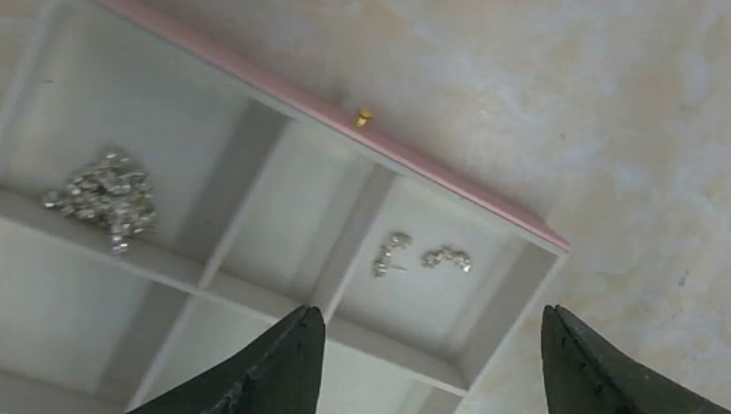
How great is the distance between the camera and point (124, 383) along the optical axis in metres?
0.29

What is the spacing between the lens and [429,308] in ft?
0.99

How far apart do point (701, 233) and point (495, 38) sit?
161 mm

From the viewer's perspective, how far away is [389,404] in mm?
317

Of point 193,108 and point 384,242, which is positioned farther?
point 384,242

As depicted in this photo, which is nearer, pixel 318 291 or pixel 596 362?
pixel 596 362

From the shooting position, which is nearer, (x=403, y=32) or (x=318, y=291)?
(x=403, y=32)

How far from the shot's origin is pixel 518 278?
0.29 m

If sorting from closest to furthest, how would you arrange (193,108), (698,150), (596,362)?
(596,362) → (193,108) → (698,150)

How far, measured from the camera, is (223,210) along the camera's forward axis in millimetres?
268

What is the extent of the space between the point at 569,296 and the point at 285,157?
163 mm

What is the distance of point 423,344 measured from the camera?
30.7cm

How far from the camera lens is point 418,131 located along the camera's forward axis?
27.1 cm

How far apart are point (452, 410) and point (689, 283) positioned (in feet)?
0.50

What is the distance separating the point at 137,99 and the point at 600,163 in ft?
0.67

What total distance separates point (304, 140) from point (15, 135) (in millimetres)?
103

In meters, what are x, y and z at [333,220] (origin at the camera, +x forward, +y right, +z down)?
(0.278, -0.014, 0.006)

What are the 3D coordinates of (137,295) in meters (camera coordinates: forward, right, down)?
(0.274, -0.096, 0.038)

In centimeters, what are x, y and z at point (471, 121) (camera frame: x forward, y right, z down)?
(27.3, 4.7, -3.8)

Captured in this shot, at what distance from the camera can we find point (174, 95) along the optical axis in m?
0.25

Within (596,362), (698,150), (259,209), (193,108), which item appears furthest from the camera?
(698,150)

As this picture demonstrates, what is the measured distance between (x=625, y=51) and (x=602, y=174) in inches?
2.31

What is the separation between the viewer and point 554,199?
0.29m
